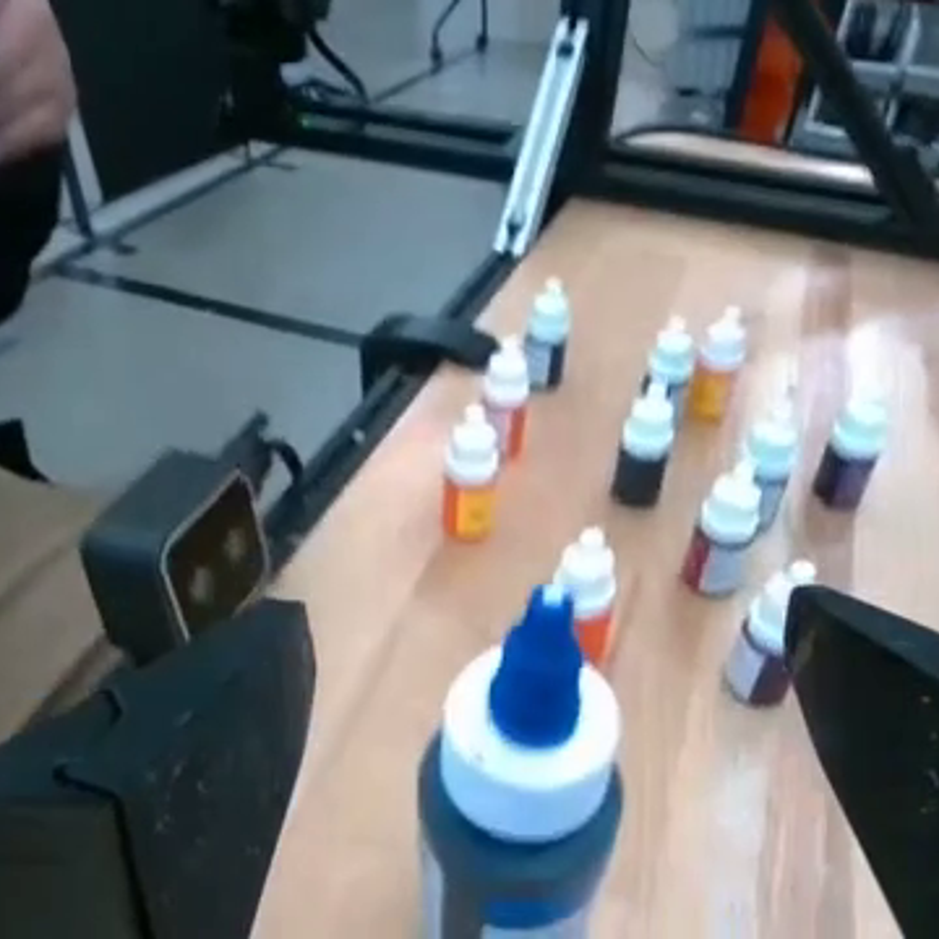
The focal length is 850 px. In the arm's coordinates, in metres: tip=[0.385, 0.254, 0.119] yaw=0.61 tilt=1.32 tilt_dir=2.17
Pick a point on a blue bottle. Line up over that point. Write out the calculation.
Blue bottle: at (517, 825)
Going straight down, the gripper lands at: (547, 698)
Error right in the picture ≈ -0.004 m
Error up in the picture ≈ -0.006 m
Picture right, in the arm's axes = (cos(yaw), sin(yaw)) = (cos(0.61), sin(0.61)) = (0.820, 0.573)
Picture up, in the arm's axes = (-sin(yaw), cos(yaw)) = (-0.573, 0.820)
Move = error right × picture right + error up × picture up = -0.004 × (0.820, 0.573) + (-0.006) × (-0.573, 0.820) = (0.000, -0.007) m
New position = tip + move = (0.385, 0.254) + (0.000, -0.007) = (0.385, 0.247) m
Length of the move = √(0.000² + (-0.007)²) = 0.007 m
Lined up already (within 0.02 m)? 0.007 < 0.02, so yes
